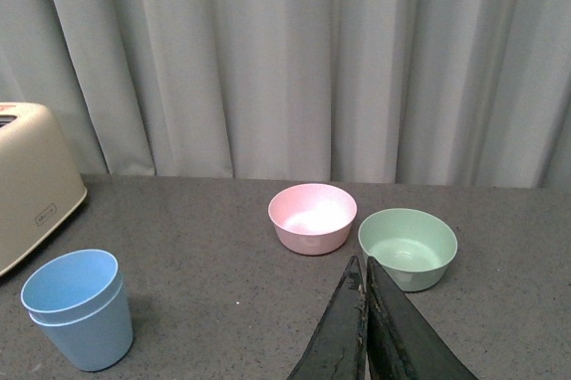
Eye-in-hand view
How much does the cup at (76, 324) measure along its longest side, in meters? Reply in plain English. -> The estimate for the length of the cup at (76, 324) is 0.115 m.
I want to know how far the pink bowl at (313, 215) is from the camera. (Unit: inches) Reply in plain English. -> The distance between the lens and the pink bowl at (313, 215) is 23.5 in.
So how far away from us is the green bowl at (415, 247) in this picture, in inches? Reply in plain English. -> The depth of the green bowl at (415, 247) is 21.0 in.
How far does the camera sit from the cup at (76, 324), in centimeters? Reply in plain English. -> The range from the camera to the cup at (76, 324) is 33.2 cm.
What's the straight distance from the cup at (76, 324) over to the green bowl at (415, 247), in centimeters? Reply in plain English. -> Between the cup at (76, 324) and the green bowl at (415, 247), the distance is 39.0 cm.
